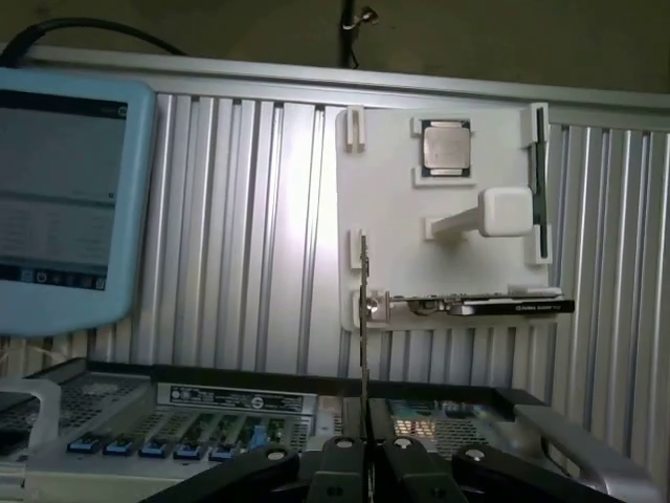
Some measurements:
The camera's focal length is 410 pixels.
> Give an estimate of the distance between the surface at 284,190 and the blue-framed tablet at 63,199. [millimetres] Answer in a sentence.
That's roughly 191 millimetres.
> Find the depth of the blue-framed tablet at 63,199. [millimetres] Answer in a sentence.
The camera is 352 millimetres from the blue-framed tablet at 63,199.
> If you stretched a string from the surface at 194,334 straight to the surface at 117,34, how long would it be in millimetres? Tell me briefly.
Roughly 1266 millimetres.
